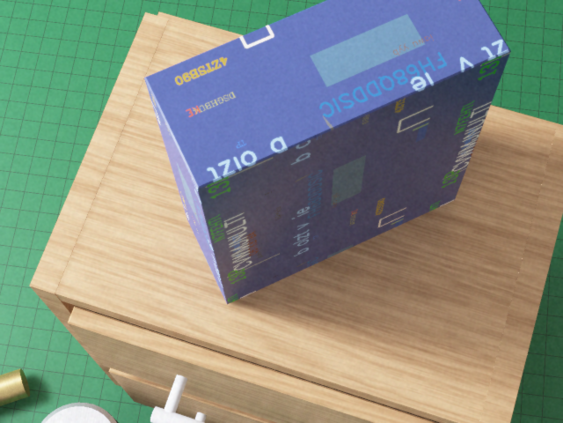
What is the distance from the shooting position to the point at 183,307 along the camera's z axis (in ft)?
2.148

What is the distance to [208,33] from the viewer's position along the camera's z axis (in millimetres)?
722

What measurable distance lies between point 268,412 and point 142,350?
0.120 metres

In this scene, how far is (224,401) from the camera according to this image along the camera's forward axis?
30.11 inches

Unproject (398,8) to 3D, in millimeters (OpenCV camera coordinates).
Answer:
(56, -97, 500)

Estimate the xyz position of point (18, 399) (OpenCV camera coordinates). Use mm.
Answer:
(-238, 170, 947)

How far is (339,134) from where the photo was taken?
1.602 ft

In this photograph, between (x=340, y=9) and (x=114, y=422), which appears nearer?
(x=340, y=9)

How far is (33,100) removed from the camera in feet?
3.501

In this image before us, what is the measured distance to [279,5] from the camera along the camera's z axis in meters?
1.100

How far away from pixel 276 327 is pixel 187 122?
0.675 feet

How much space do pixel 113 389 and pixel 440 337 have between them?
0.414 metres

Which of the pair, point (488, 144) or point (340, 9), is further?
point (488, 144)

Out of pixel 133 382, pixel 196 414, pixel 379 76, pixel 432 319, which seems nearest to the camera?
pixel 379 76

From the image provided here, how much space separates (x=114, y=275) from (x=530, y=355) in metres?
0.461

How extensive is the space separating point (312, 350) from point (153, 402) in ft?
0.975

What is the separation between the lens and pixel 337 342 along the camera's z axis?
25.40 inches

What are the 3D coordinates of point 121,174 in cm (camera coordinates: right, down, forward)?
(-10.5, -2.4, 68.7)

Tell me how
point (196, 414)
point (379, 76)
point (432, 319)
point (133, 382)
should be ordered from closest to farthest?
point (379, 76)
point (432, 319)
point (133, 382)
point (196, 414)

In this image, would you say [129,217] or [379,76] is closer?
[379,76]

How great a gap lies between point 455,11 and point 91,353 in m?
0.463

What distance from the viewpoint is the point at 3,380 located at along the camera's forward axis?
942mm

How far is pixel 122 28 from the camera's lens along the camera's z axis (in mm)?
1094
